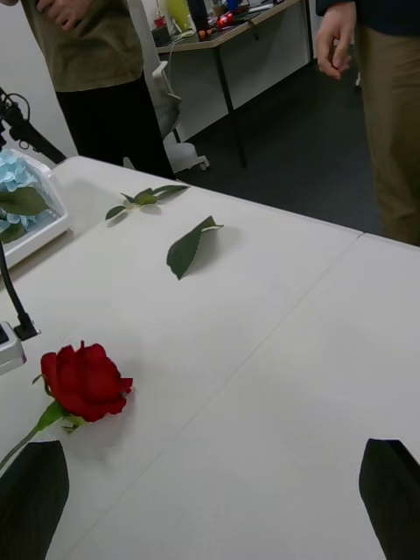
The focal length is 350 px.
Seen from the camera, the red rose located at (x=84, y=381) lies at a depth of 0.321 m.
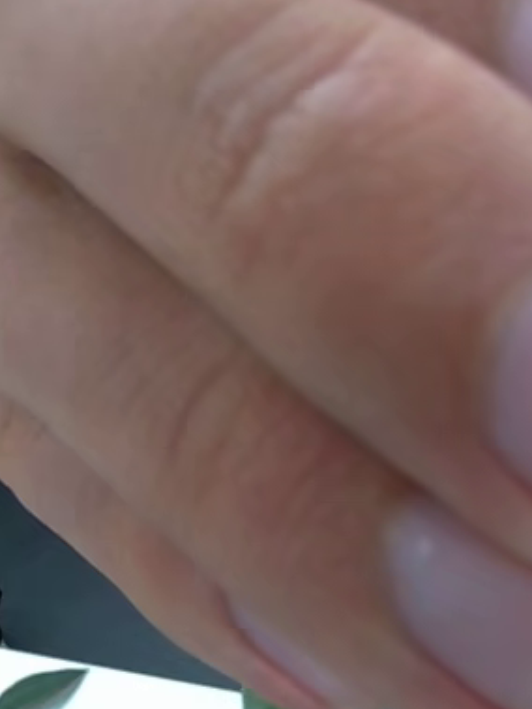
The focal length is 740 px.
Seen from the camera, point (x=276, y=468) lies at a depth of 0.061 m.
